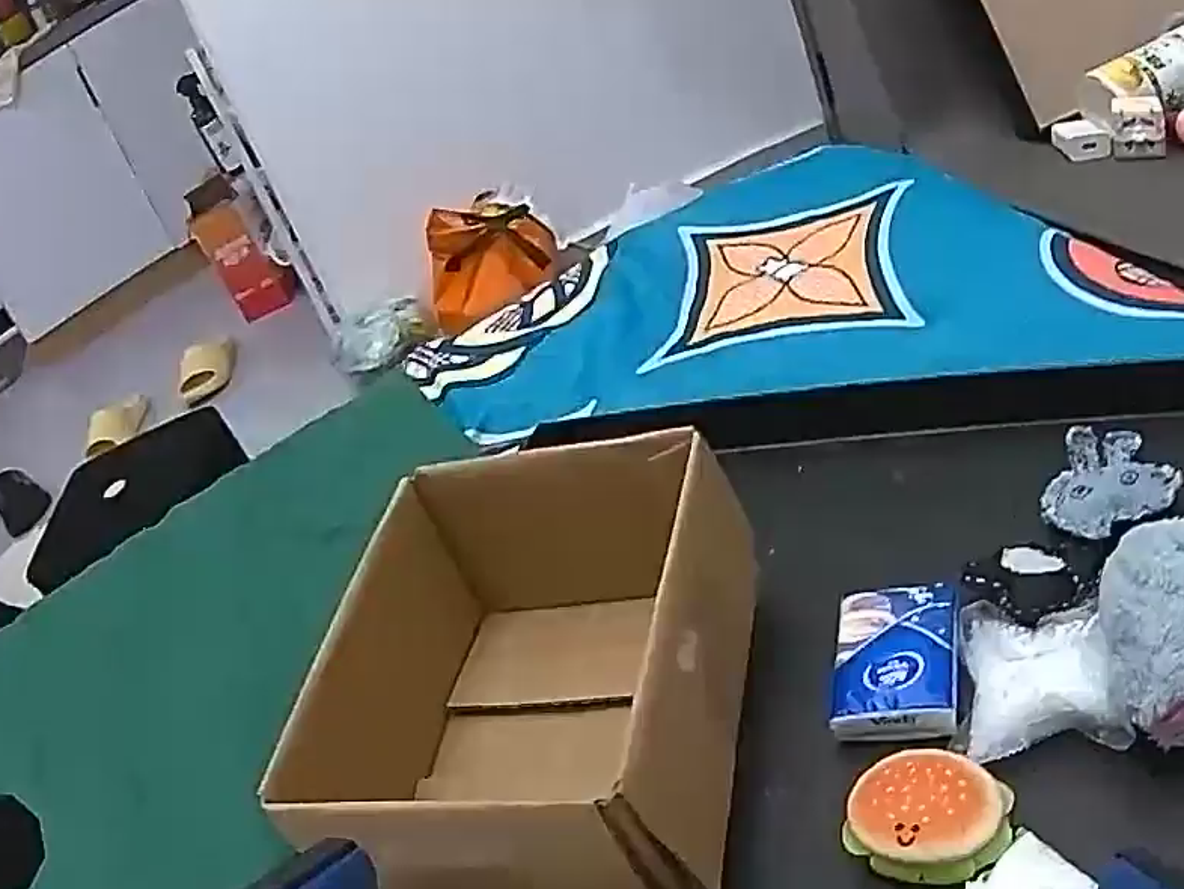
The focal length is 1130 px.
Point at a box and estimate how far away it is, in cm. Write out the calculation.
Pixel: (521, 699)
Edges: (313, 667), (745, 685)
Apparent size = √((745 − 313)² + (685 − 667)²) = 432 px
Actual size ≈ 17.7 cm
Depth = focal length × actual size ÷ apparent size = 1130 × 17.7 ÷ 432 = 46.3 cm
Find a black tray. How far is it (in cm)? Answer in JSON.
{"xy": [872, 481], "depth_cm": 55.8}
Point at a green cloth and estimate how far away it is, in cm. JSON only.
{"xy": [137, 699], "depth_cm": 63.4}
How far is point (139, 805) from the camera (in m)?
0.564
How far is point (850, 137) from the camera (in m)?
1.843
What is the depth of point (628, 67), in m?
1.652
